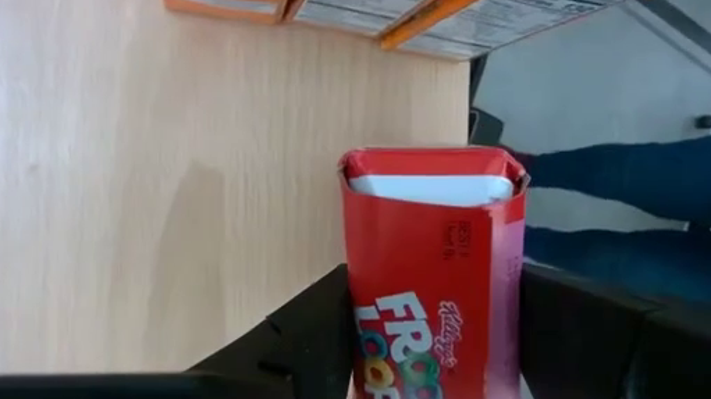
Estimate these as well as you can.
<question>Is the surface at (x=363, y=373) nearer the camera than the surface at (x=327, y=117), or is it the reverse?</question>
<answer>The surface at (x=363, y=373).</answer>
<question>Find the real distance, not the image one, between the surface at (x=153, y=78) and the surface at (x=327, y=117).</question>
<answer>About 7.0 cm.</answer>
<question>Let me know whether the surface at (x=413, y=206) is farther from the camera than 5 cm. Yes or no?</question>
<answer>Yes.</answer>
